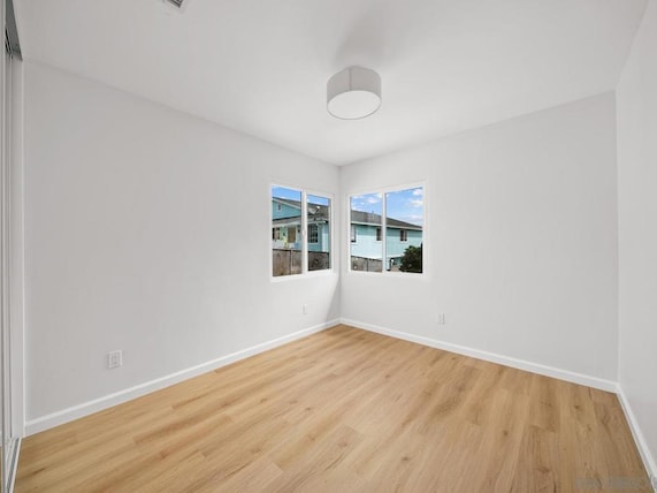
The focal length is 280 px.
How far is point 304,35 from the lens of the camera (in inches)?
65.4

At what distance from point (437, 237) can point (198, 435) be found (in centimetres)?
294

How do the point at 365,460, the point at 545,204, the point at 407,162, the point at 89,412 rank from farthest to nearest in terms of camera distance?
the point at 407,162
the point at 545,204
the point at 89,412
the point at 365,460

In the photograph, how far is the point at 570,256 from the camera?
2.52 meters

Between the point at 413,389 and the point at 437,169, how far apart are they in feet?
7.76

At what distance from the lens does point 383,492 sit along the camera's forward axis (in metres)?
1.41

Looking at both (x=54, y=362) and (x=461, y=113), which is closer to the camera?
(x=54, y=362)

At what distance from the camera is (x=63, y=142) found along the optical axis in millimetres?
1856

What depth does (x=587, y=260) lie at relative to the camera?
2.44 meters

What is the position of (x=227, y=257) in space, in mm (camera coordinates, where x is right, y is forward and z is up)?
(-1058, 2816, -112)

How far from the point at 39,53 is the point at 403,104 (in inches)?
105

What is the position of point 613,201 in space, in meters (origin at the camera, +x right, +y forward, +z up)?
(2.29, 2.33, 0.37)

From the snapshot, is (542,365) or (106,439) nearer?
(106,439)

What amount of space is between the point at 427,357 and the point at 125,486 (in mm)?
2686

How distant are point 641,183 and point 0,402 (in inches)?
143

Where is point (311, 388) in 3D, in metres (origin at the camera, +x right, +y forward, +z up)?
(-0.16, 2.38, -1.23)

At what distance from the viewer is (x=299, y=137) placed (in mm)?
3162

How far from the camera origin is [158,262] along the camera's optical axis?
2.31 metres

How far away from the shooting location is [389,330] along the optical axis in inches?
147

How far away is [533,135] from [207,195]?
10.4ft

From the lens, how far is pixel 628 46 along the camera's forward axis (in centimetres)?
184

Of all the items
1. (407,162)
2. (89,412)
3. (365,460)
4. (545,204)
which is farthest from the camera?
(407,162)

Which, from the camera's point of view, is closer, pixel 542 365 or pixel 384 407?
pixel 384 407
